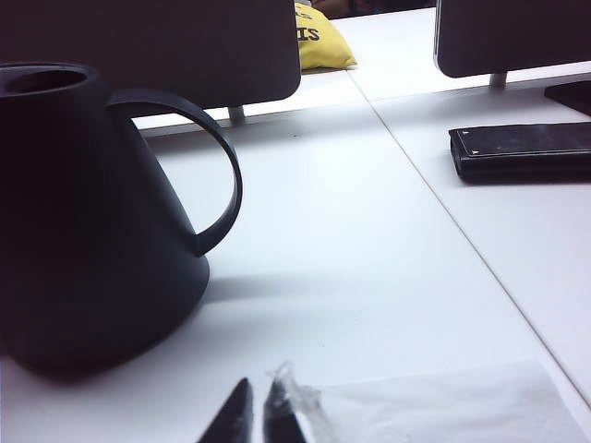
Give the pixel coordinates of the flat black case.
(522, 150)

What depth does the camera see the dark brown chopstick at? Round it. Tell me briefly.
The camera can't see the dark brown chopstick from here.

